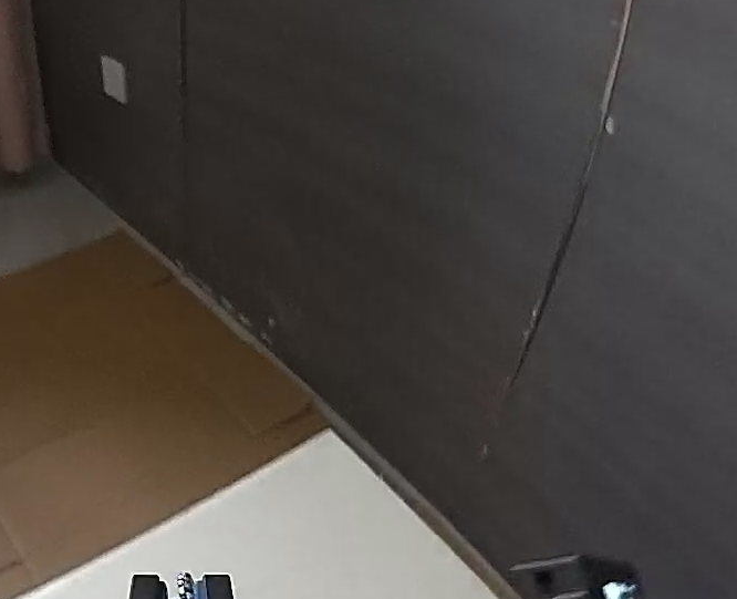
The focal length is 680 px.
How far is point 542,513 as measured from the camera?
34.50 inches

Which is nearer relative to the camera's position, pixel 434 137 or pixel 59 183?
pixel 434 137

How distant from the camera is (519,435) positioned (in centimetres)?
87.4

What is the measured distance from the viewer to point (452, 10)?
2.399 feet

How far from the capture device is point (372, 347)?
1046 millimetres

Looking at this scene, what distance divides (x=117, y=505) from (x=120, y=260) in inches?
25.71

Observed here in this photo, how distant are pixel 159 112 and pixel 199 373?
20.43 inches

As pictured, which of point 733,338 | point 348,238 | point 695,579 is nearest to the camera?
point 733,338

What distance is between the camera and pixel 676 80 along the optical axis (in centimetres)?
58.0

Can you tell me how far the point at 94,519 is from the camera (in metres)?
0.91

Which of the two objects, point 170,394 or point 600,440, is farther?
point 170,394

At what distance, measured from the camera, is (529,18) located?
66.9cm

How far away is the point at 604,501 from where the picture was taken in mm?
793

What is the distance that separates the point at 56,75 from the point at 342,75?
98.9cm

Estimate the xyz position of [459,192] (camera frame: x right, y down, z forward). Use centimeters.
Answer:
(11.5, -13.1, 82.5)

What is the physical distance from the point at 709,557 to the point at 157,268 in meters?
1.18

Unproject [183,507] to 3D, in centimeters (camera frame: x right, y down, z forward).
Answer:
(-27.3, 31.2, 96.0)

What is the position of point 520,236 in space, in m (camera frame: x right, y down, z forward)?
(0.179, -0.076, 0.780)

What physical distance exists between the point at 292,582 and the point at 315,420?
71.7cm

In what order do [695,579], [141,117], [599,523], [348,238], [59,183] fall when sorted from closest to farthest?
[695,579], [599,523], [348,238], [141,117], [59,183]

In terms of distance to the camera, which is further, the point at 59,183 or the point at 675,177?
the point at 59,183

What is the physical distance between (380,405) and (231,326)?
0.39 m

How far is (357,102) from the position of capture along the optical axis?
89.1 centimetres
